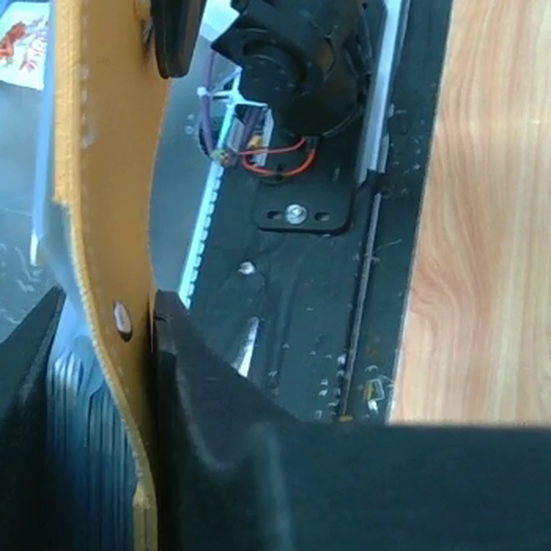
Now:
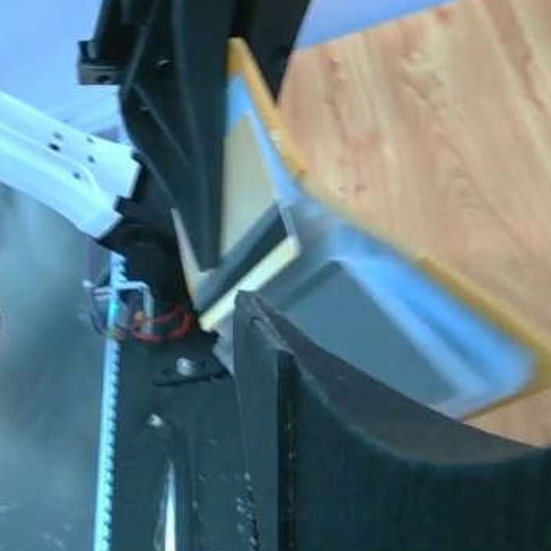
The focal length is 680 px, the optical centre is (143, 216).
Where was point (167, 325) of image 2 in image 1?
[286, 159]
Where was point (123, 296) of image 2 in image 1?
[241, 113]
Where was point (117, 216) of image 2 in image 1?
[236, 16]
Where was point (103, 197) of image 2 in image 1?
out of view
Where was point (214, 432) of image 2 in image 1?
[314, 297]
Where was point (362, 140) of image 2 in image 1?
out of view
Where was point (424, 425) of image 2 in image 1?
on the gripper
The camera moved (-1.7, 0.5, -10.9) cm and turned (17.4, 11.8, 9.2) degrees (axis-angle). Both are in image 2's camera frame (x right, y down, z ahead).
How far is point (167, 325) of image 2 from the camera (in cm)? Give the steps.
Match in image 1: (286, 159)
Lens distortion: small
With the camera's turn undone = (286, 159) rotated by (-17.4, -11.8, -9.2) degrees = (151, 356)
Disparity in y = 356 - 325 = 31 px
Pixels from centre = 356 - 216 = 140 px
Depth = (focal length · move down - pixels from centre · move ahead) / disparity = (680 · 0.5 - 140 · (-10.9)) / 31 = (340 - (-1526)) / 31 = 1866 / 31 = 60.2 cm
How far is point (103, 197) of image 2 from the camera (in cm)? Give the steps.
Match in image 1: out of view, so can't triangulate
Depth by eye ≈ 50.6 cm
